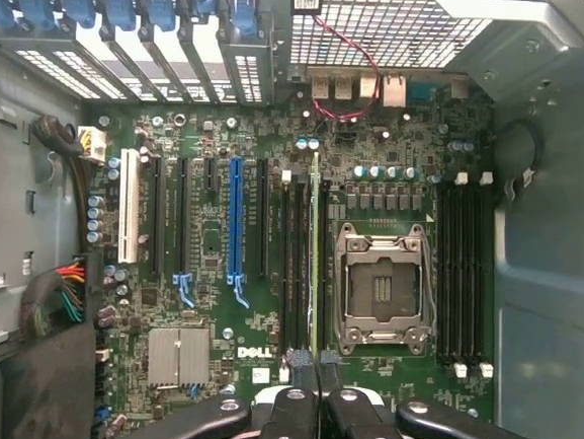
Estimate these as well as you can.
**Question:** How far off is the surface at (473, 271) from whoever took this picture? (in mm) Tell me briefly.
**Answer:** It's 318 mm away.

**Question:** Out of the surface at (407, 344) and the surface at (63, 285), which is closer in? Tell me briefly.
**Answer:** It looks like the surface at (63, 285) is nearer.

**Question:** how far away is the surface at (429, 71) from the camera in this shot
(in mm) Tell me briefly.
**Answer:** 288 mm or so.

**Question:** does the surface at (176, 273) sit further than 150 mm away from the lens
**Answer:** yes

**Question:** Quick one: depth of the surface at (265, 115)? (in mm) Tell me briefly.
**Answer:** Looks like 317 mm.

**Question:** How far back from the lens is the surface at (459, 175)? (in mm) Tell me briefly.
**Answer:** I'd estimate 302 mm.

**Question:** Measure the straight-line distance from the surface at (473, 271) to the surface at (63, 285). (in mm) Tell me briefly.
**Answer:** Around 302 mm, point to point.

